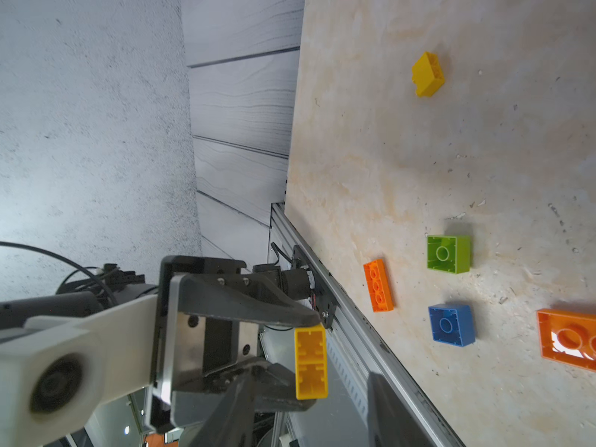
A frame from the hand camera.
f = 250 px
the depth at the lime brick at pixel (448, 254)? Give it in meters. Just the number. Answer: 0.226
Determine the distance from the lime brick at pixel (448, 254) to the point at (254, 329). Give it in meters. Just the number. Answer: 0.183
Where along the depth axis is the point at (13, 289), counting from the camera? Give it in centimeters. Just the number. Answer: 60.6
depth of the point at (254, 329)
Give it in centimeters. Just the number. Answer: 18.8
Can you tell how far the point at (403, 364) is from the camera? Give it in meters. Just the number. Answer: 0.306
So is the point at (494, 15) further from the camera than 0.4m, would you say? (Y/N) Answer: N
